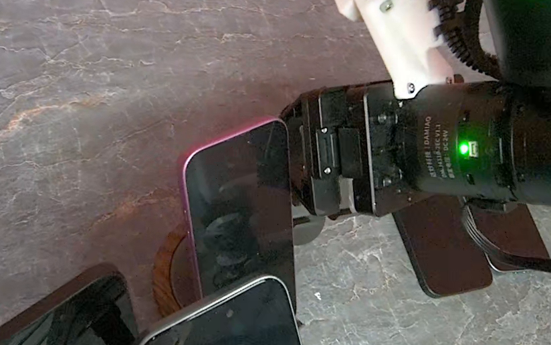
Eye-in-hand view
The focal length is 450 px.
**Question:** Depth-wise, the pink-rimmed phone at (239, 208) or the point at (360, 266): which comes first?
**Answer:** pink-rimmed phone at (239, 208)

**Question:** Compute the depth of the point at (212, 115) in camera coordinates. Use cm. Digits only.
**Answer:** 41.2

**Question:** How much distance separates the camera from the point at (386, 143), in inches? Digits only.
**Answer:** 9.9

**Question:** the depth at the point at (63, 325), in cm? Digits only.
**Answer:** 17.6

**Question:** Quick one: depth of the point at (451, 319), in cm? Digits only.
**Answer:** 39.7

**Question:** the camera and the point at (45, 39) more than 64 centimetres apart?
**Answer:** No

